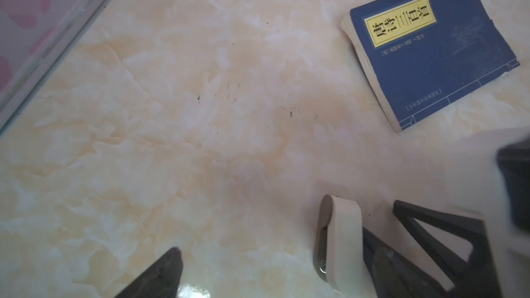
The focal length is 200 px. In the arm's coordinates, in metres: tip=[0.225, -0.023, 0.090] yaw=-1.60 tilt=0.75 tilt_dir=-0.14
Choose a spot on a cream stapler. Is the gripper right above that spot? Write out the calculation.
Cream stapler: at (337, 239)
Where the gripper would land: (263, 236)
Offset right in the image: about 0.050 m
Offset up in the image: about 0.001 m
Image right, in the arm's axes = (cos(yaw), sin(yaw)) = (cos(-1.60), sin(-1.60)) = (-0.029, -1.000)
Image up, in the arm's axes = (-sin(yaw), cos(yaw)) = (1.000, -0.029)
Move = offset right * image right + offset up * image up = 0.050 * (-0.029, -1.000) + 0.001 * (1.000, -0.029) = (0.000, -0.050) m
Goal = tip + move = (0.225, -0.023) + (0.000, -0.050) = (0.225, -0.073) m
Distance to move = sqrt(0.000^2 + (-0.050)^2) = 0.050 m
Lined up (within 0.02 m)? 0.050 >= 0.02, so no
